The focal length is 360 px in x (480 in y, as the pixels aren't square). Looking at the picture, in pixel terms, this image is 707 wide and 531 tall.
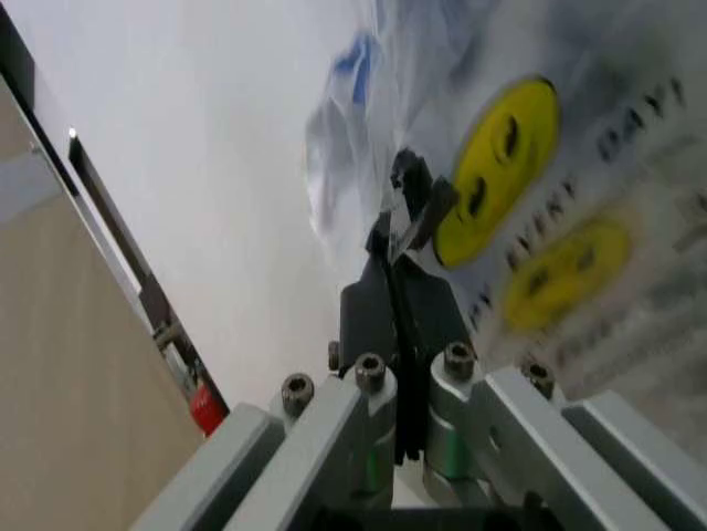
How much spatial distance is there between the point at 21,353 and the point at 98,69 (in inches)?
63.17

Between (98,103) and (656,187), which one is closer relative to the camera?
(656,187)

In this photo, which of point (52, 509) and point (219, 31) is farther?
point (52, 509)

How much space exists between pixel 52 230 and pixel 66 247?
8.9 cm

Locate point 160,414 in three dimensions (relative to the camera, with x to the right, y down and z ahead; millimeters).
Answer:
(-1095, 632, 2052)

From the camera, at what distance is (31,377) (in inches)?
66.70

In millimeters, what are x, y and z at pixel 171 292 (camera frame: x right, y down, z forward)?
(-436, 45, 869)

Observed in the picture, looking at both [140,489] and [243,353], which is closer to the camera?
[243,353]

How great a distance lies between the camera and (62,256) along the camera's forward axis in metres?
1.884

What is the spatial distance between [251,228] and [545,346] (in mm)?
450

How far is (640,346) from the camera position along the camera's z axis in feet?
1.016

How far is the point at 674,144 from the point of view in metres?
0.249

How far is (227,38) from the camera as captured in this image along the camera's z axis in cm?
47.6

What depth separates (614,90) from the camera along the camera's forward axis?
257 millimetres

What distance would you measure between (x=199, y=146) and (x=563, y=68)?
1.746 ft

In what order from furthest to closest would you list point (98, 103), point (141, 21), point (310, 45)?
point (98, 103) → point (141, 21) → point (310, 45)

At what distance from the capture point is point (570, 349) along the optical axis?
34.2 cm

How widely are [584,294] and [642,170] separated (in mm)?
90

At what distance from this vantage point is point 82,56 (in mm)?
687

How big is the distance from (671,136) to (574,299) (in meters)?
0.118

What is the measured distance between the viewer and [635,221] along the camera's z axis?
0.276 m

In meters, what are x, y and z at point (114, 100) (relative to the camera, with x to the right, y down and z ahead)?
(-0.454, -0.241, 0.681)

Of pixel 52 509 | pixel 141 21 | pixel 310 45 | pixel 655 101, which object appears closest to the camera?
pixel 655 101
